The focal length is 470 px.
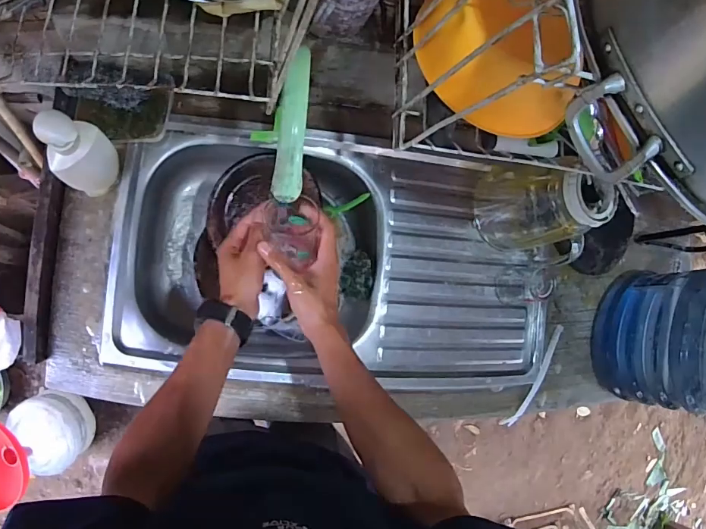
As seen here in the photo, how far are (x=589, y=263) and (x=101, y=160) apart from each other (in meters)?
0.845

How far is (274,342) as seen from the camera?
75.9 centimetres

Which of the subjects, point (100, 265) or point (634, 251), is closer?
point (100, 265)

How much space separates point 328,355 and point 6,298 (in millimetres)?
1147

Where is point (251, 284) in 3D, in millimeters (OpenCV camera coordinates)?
(-114, 24, 517)

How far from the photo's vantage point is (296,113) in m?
0.404

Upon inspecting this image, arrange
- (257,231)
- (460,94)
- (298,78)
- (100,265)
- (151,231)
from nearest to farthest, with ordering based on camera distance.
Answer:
(298,78)
(460,94)
(257,231)
(100,265)
(151,231)

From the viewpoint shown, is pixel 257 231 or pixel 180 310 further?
pixel 180 310

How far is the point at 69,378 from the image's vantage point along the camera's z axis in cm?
61.7

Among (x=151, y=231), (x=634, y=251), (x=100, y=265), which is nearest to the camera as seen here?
(x=100, y=265)

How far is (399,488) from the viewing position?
434 millimetres

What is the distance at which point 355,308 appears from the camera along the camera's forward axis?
76.5 centimetres

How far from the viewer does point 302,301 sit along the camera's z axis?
0.527m

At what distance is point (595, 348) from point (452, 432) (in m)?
0.975

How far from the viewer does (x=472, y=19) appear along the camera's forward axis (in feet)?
1.317

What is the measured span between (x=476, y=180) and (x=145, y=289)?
1.947ft

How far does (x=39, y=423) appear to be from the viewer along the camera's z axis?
3.416 feet

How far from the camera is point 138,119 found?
25.04 inches

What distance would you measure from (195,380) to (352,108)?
1.703 ft

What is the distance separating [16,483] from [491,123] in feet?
4.492

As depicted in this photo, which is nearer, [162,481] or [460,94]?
[162,481]

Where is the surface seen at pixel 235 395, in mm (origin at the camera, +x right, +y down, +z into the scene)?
(-173, 202, 676)

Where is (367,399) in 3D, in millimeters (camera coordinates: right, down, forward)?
(19, 145, 487)
